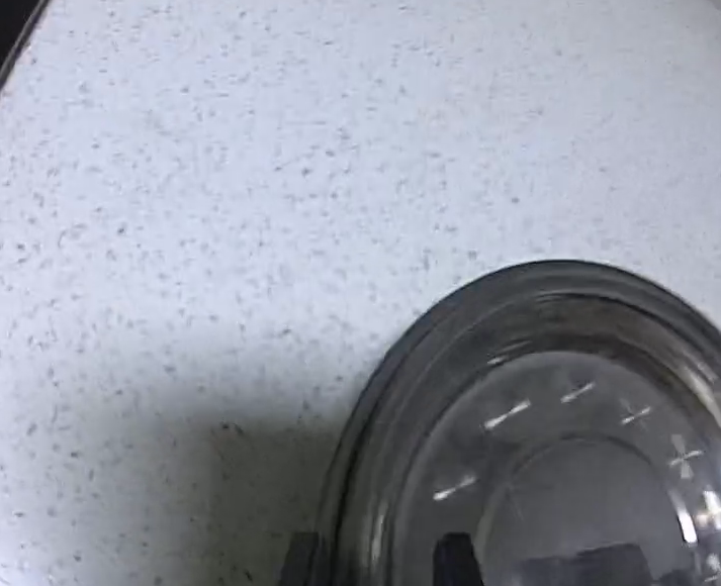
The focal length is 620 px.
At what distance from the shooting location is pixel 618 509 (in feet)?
0.592

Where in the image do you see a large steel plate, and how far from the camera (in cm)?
(593, 515), 17.7 cm

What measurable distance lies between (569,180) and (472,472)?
0.141 meters

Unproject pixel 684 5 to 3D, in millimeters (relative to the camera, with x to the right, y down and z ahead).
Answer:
(251, -241, 413)

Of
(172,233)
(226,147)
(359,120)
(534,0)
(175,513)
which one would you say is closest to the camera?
(175,513)

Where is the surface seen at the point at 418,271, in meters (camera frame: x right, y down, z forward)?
(0.019, -0.007, 0.202)

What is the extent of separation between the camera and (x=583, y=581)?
167 mm

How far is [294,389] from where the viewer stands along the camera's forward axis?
0.557 feet

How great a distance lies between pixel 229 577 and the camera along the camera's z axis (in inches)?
5.55

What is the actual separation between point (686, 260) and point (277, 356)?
0.646 feet

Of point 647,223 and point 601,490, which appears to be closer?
point 601,490

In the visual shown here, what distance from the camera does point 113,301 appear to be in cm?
16.3

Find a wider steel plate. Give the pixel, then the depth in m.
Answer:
[547,275], 0.186 m

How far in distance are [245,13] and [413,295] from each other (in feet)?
0.442

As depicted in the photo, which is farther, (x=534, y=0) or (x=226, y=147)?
(x=534, y=0)

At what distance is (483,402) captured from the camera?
0.579 ft

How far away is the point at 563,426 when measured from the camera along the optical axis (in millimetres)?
184

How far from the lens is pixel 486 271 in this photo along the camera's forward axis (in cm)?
21.2

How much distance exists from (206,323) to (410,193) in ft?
0.285
